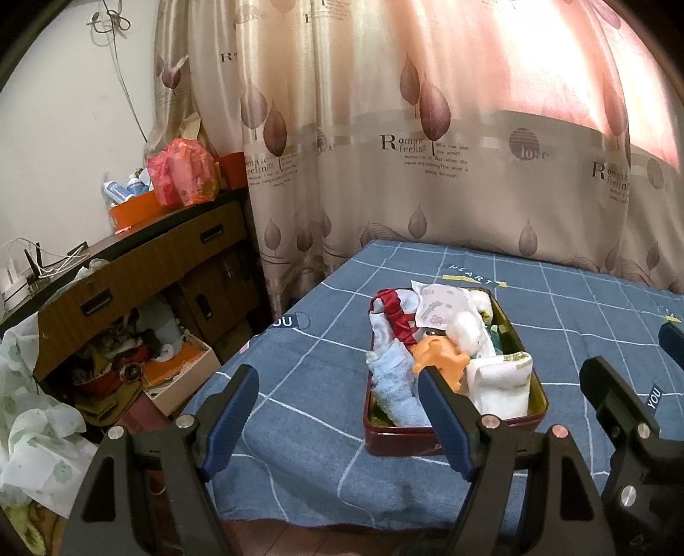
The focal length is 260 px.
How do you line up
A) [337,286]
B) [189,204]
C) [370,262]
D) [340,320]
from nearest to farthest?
1. [340,320]
2. [337,286]
3. [370,262]
4. [189,204]

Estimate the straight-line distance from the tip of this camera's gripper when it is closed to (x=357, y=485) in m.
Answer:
0.146

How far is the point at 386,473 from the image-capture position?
19.4 centimetres

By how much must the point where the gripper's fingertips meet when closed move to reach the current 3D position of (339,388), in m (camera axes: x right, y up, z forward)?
(0.003, -0.074, 0.164)

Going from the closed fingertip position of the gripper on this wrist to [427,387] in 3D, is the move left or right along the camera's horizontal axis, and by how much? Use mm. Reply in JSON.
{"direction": "right", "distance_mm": 39}

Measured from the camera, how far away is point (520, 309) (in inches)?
14.76

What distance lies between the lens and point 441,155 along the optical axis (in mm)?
482

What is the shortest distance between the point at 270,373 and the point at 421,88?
0.623 m

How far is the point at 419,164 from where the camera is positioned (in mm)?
548

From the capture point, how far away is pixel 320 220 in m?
0.741

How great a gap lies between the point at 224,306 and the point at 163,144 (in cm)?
77.8

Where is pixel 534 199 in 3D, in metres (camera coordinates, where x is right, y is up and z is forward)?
(0.451, 0.220, 0.445)

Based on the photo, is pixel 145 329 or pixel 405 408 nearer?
pixel 405 408

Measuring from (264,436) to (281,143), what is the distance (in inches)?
26.76

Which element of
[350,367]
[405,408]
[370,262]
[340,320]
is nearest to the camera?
[405,408]

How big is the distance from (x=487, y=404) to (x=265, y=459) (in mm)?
225

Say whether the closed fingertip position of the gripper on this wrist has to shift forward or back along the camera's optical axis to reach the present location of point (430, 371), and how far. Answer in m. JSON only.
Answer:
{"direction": "back", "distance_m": 0.024}

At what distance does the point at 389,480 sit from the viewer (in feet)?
0.614

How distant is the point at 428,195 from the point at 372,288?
0.288m

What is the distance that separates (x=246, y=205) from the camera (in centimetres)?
84.9

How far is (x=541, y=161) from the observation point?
0.397 meters

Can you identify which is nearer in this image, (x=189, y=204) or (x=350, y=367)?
(x=350, y=367)

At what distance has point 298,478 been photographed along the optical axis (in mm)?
205

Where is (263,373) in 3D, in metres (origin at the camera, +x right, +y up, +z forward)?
(-0.096, -0.103, 0.325)

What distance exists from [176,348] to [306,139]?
32.98 inches

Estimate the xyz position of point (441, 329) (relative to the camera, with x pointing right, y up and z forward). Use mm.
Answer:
(111, -37, 264)
